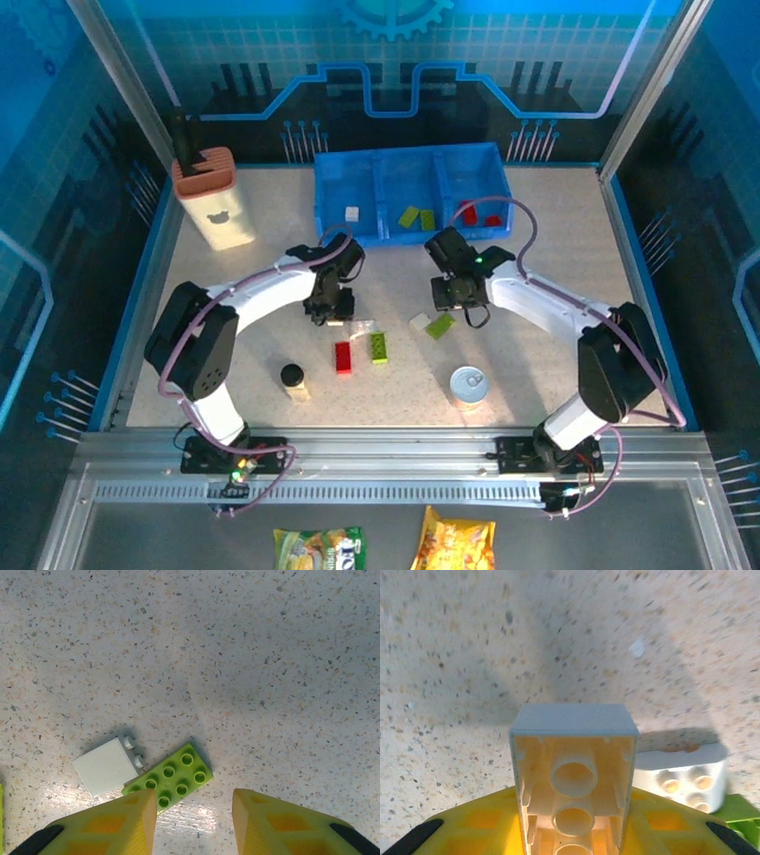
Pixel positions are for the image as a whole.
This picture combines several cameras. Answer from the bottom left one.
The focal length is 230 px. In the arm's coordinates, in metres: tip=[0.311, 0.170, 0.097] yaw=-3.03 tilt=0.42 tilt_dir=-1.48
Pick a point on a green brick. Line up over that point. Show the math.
Green brick: pixel (169, 778)
Where the gripper would land: (192, 758)
Offset right in the image ≈ -0.017 m
Offset up in the image ≈ -0.015 m
Image right, in the arm's axes = (cos(yaw), sin(yaw)) = (cos(-3.03), sin(-3.03)) = (-0.994, -0.111)
Image up, in the arm's axes = (-sin(yaw), cos(yaw)) = (0.111, -0.994)
Move = offset right × image right + offset up × image up = -0.017 × (-0.994, -0.111) + (-0.015) × (0.111, -0.994) = (0.015, 0.017) m
Goal = tip + move = (0.311, 0.170) + (0.015, 0.017) = (0.326, 0.187) m
Length of the move = √(0.015² + 0.017²) = 0.023 m
Lined up to begin with (within 0.02 m)? 0.023 ≥ 0.02, so no
